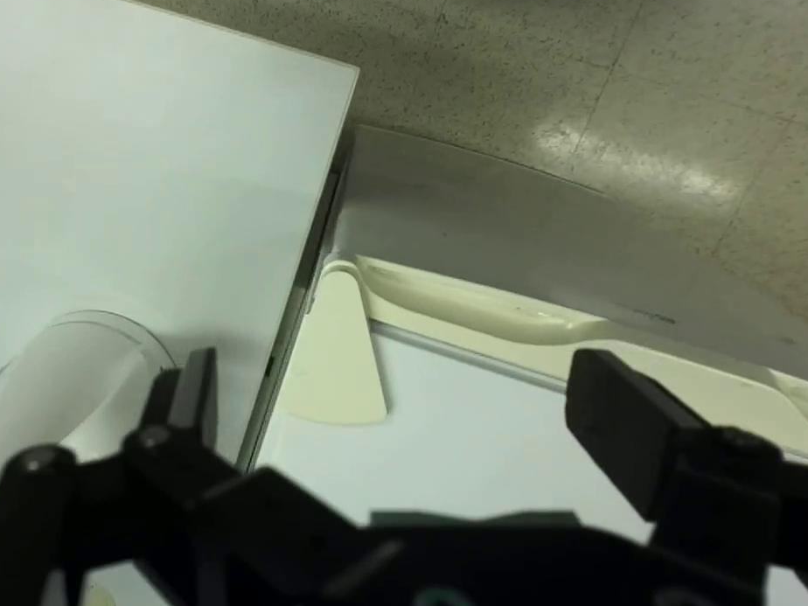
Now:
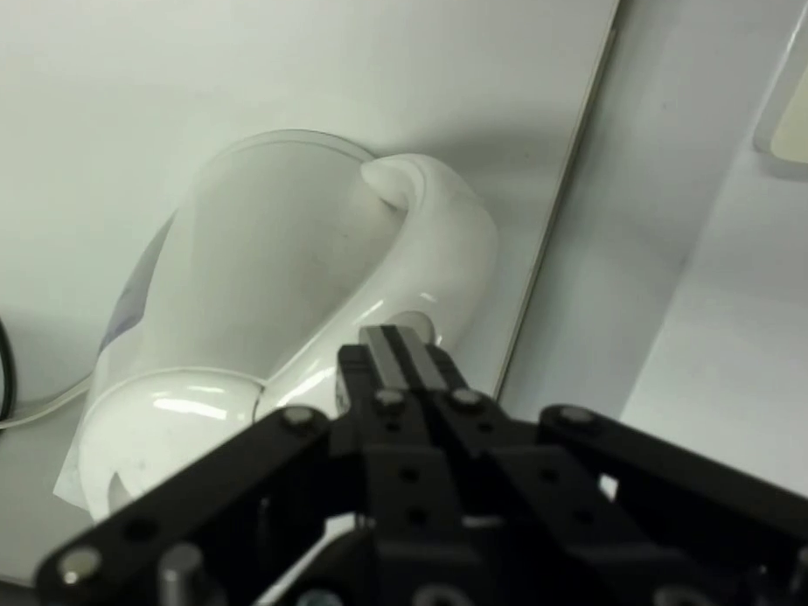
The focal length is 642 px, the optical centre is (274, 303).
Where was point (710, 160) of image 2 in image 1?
[273, 395]
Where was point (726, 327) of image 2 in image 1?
hidden
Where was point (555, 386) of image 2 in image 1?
hidden
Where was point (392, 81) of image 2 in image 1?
[166, 297]
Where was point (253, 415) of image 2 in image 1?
out of view
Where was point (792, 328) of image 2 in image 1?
[307, 487]
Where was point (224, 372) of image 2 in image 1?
out of view
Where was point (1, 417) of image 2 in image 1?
out of view
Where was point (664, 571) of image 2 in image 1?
on the gripper
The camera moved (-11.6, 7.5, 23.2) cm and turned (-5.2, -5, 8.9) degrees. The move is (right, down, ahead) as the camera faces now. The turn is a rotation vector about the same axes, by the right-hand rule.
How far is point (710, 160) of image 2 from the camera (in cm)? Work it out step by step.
In image 1: (273, 395)
Lens distortion: small
Corrected for the turn = (273, 395) rotated by (5.2, 5, -8.9) degrees = (338, 331)
Disparity in x = 338 - 710 = -372 px
Pixels from centre = 338 - 274 = 64 px
Depth = (focal length · move right - pixels from centre · move ahead) / disparity = (642 · (-11.6) - 64 · 23.2) / (-372) = (-7447.2 - 1484.8) / (-372) = -8932 / (-372) = 24.0 cm
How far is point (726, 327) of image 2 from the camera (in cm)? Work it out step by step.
In image 1: hidden, so can't triangulate
Estimated depth ≈ 25.1 cm
